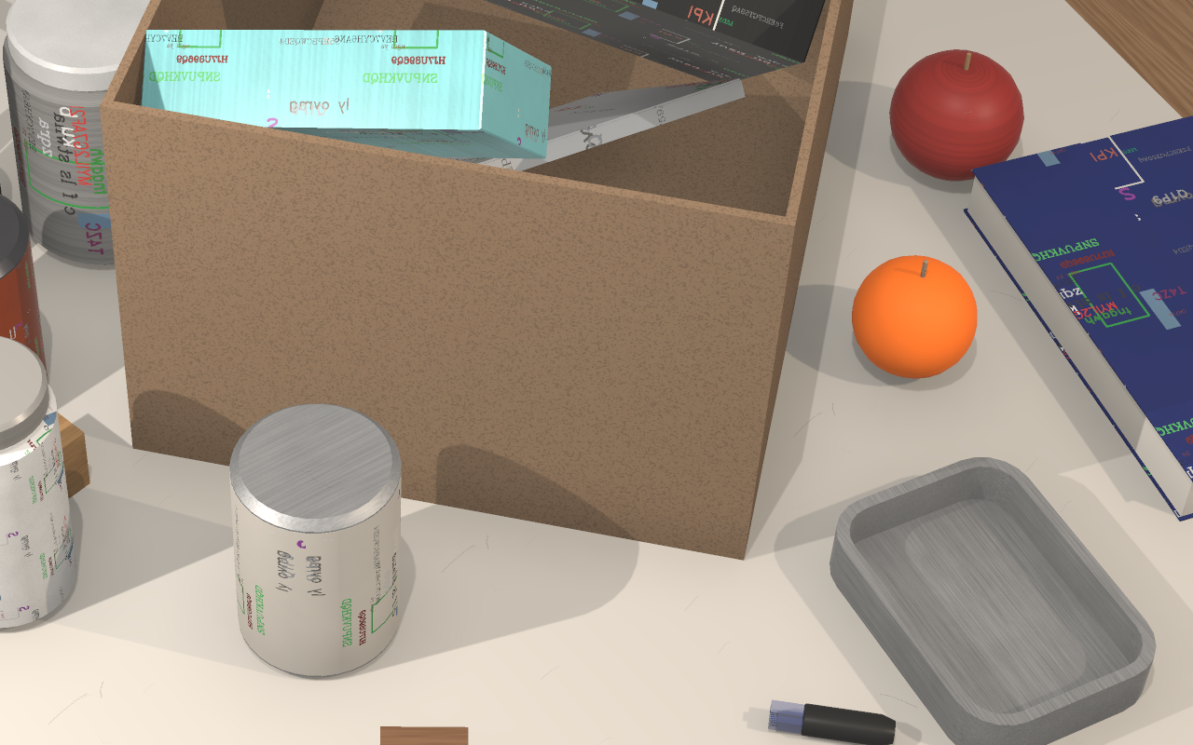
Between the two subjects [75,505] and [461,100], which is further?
[75,505]

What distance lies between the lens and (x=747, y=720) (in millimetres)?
1246

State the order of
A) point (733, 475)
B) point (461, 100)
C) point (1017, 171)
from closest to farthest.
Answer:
1. point (461, 100)
2. point (733, 475)
3. point (1017, 171)

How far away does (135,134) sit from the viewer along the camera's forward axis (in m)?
1.183

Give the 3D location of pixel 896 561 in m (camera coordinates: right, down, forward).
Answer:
(0.142, 0.090, 1.311)

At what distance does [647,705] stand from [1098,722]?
20.6cm

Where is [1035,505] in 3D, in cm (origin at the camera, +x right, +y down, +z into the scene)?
(20.8, 6.3, 131.0)

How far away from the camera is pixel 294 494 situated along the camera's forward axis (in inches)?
46.36

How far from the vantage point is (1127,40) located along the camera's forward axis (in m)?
3.037

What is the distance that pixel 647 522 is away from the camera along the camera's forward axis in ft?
4.276

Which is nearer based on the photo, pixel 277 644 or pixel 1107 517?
pixel 277 644

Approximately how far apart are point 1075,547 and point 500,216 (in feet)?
1.064

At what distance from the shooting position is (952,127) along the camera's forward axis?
57.25 inches

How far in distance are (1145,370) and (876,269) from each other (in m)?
0.142

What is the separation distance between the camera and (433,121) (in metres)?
1.166

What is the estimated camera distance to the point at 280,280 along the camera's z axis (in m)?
1.232

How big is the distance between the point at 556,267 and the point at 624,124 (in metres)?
0.183

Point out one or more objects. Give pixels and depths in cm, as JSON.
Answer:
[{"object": "box", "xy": [360, 87], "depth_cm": 117.7}, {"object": "tray", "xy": [991, 605], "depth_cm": 129.6}]
